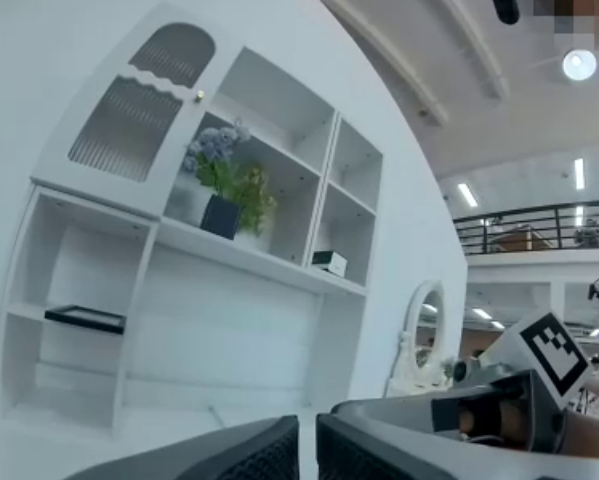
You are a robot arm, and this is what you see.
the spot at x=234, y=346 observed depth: 77.1 centimetres
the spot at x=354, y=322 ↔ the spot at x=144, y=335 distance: 71.7 centimetres
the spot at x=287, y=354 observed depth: 88.2 centimetres
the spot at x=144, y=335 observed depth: 61.9 centimetres
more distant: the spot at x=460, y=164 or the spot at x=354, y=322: The spot at x=460, y=164
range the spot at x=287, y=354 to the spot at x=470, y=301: 574.4 centimetres
